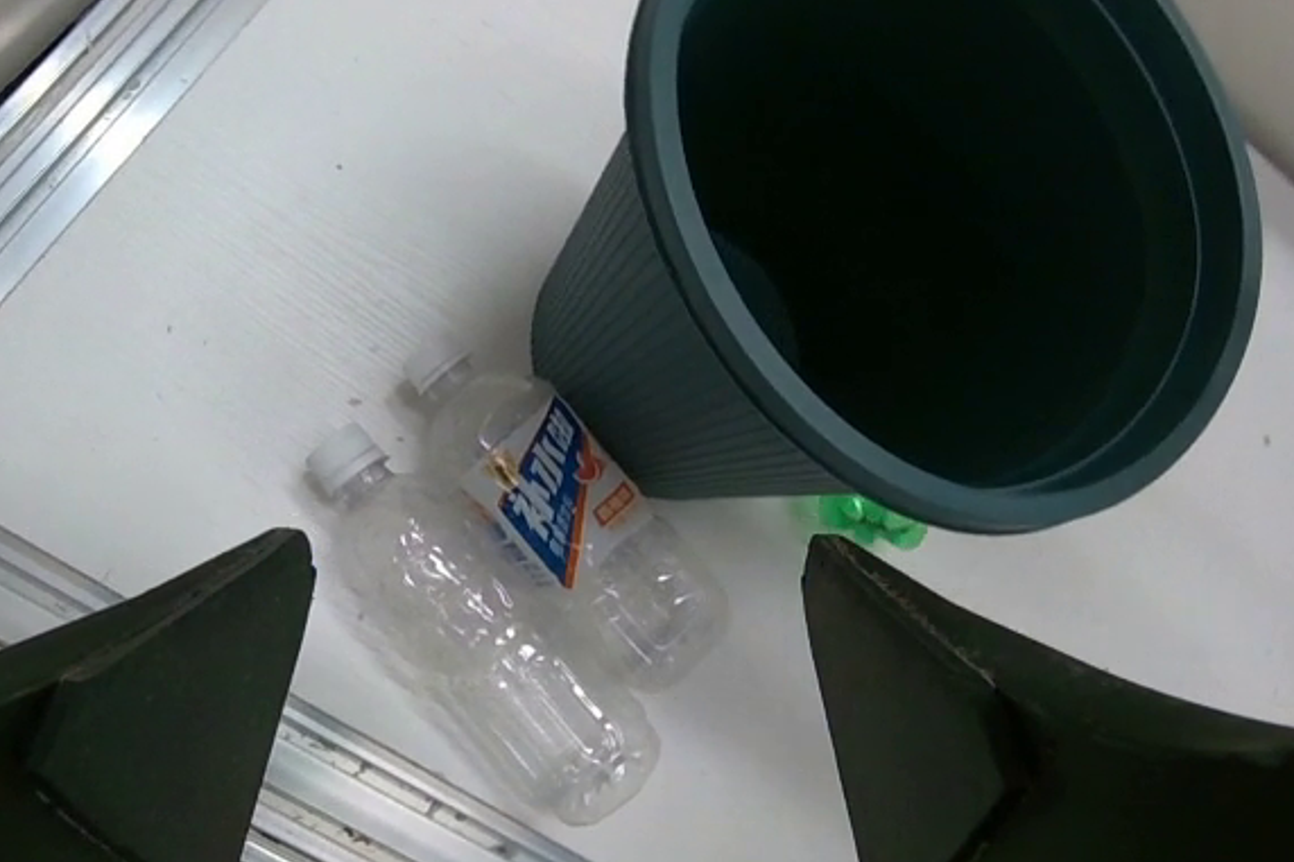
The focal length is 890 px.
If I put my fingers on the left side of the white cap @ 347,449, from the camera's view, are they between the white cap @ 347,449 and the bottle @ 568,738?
no
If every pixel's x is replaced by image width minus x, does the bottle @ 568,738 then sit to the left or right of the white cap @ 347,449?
left
